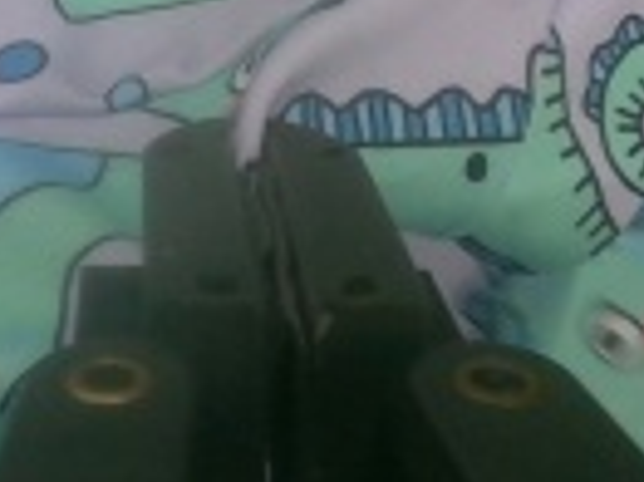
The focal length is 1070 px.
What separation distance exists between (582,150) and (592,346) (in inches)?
2.22

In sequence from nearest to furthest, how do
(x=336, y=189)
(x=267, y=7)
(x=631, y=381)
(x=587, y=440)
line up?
1. (x=587, y=440)
2. (x=336, y=189)
3. (x=267, y=7)
4. (x=631, y=381)

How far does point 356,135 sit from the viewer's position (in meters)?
0.112

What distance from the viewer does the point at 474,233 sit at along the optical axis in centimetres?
12.4

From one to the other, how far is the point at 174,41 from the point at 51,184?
1.51 inches

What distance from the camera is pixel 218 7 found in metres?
0.145

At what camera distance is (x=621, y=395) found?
17.0 cm

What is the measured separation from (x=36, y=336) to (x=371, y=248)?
0.120 ft

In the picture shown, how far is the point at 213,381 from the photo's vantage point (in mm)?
79

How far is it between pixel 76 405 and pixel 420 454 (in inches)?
0.88

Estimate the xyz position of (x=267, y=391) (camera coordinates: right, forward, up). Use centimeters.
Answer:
(-0.4, 8.1, -1.1)

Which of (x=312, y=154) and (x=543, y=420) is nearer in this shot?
(x=543, y=420)

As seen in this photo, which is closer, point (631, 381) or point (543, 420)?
point (543, 420)

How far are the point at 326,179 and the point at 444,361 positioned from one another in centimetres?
2.5

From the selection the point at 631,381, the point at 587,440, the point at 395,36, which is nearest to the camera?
the point at 587,440

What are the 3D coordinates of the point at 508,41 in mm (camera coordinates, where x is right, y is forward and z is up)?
(20, 122, 22)

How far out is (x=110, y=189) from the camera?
11.0 centimetres

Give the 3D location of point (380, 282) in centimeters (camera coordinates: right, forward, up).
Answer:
(0.4, 8.2, -0.3)

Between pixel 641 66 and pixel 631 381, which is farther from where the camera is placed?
pixel 631 381

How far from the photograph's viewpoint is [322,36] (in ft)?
0.364

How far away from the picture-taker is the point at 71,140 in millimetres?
118

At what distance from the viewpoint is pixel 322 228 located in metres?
0.088
